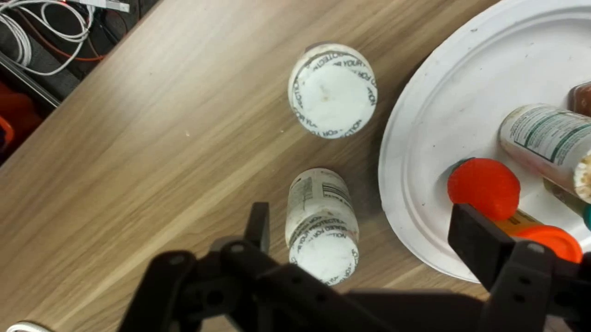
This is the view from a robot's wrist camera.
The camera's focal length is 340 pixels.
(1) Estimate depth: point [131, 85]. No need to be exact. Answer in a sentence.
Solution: Point [131, 85] is at a depth of 24 centimetres.
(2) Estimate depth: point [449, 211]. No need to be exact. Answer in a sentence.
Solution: Point [449, 211] is at a depth of 27 centimetres.
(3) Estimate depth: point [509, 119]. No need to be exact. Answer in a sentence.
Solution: Point [509, 119] is at a depth of 24 centimetres.
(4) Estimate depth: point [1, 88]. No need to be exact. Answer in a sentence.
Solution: Point [1, 88] is at a depth of 118 centimetres.
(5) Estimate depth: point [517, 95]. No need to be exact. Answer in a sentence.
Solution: Point [517, 95] is at a depth of 23 centimetres.
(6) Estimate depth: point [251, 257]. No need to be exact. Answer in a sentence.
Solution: Point [251, 257] is at a depth of 11 centimetres.
